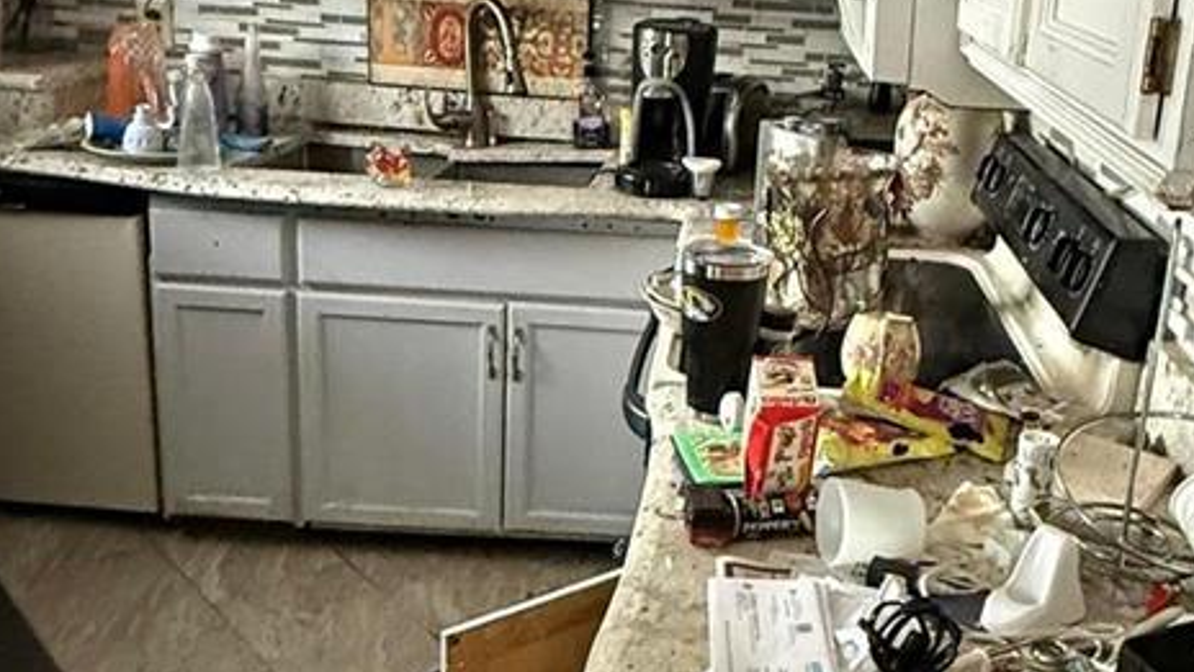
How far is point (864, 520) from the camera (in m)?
1.356
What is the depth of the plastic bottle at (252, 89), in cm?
326.0
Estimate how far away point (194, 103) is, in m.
2.951
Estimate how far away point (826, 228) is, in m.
2.080
